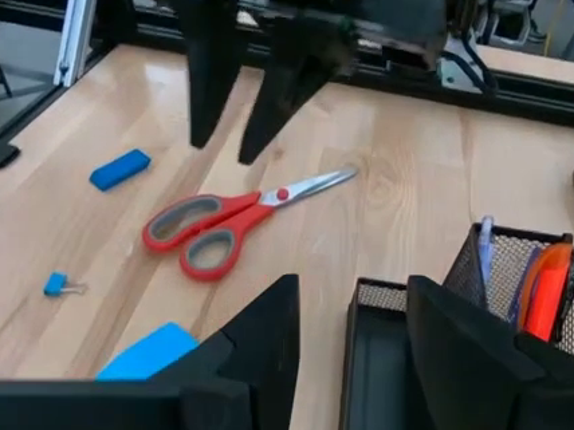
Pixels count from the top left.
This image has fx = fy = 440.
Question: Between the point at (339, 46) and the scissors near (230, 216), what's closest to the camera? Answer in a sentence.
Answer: Of the point at (339, 46) and the scissors near (230, 216), the shallower in depth is the point at (339, 46).

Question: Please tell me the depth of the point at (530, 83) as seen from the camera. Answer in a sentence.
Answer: Along the camera's viewing axis, the point at (530, 83) is 50.8cm out.

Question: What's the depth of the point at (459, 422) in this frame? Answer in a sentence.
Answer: The z-distance from the camera to the point at (459, 422) is 7.5cm.

